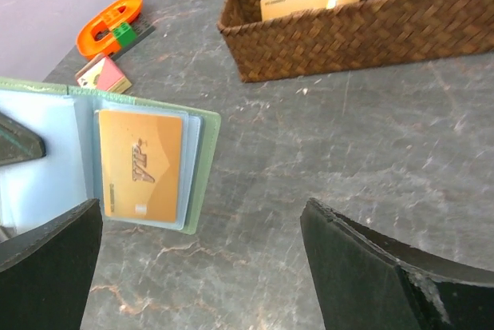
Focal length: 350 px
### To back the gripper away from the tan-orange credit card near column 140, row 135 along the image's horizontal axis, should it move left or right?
Right.

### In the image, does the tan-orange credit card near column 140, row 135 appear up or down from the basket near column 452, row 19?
Down.

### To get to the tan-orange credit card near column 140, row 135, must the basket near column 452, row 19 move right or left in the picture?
Left.

